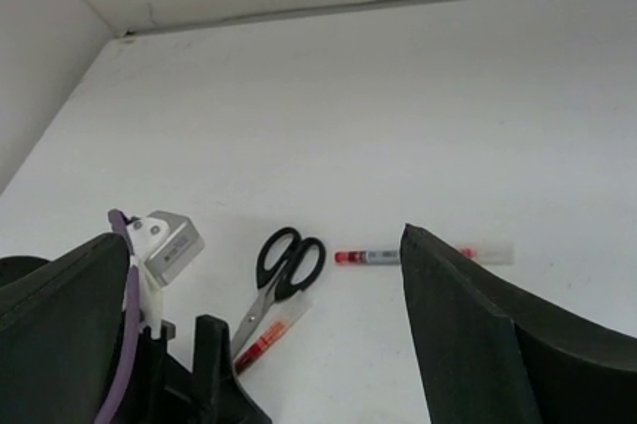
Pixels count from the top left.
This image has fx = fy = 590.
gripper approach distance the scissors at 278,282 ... 16.2 centimetres.
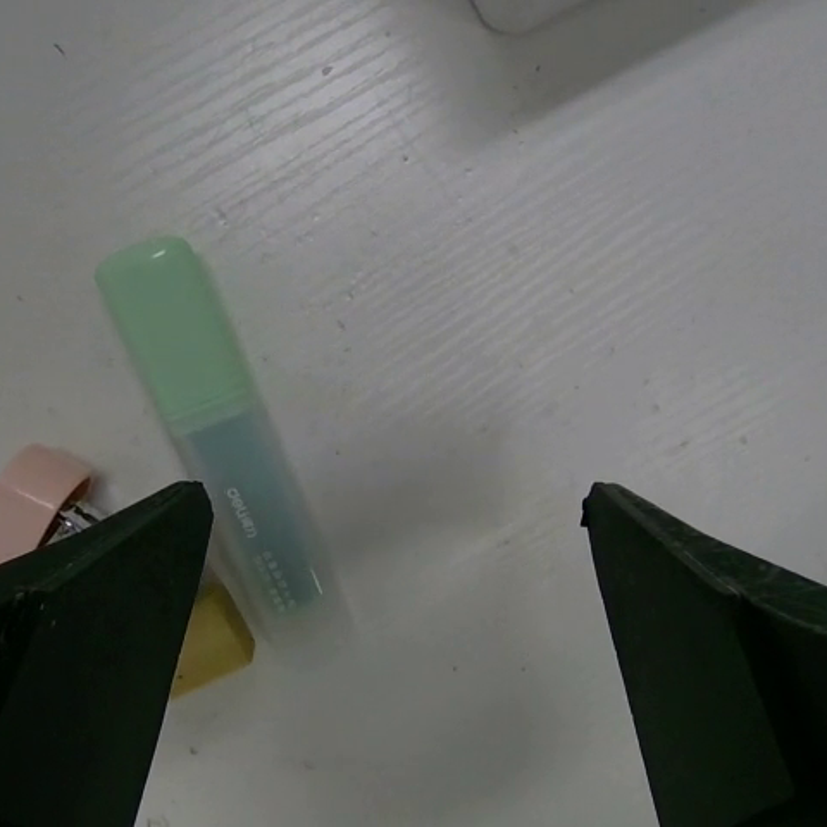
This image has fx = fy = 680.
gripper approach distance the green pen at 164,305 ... 4.8 centimetres.
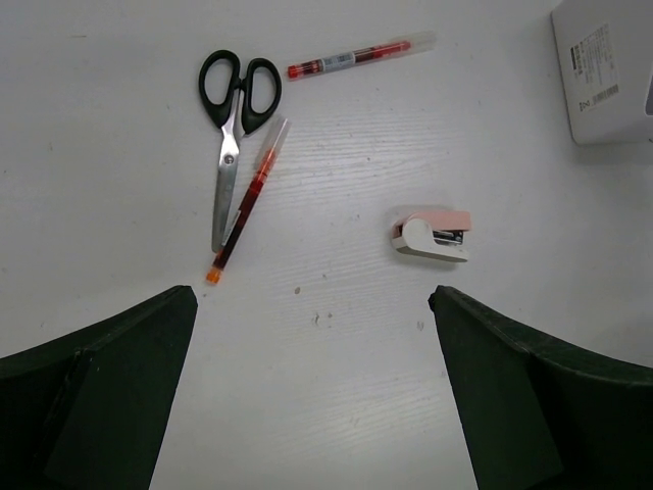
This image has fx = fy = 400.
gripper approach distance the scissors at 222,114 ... 19.5 centimetres.
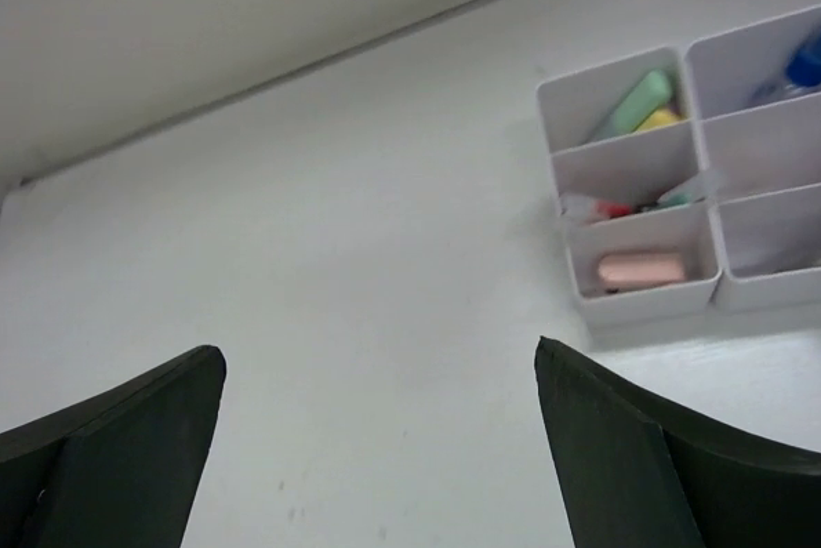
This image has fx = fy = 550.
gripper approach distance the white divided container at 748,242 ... 19.5 centimetres.
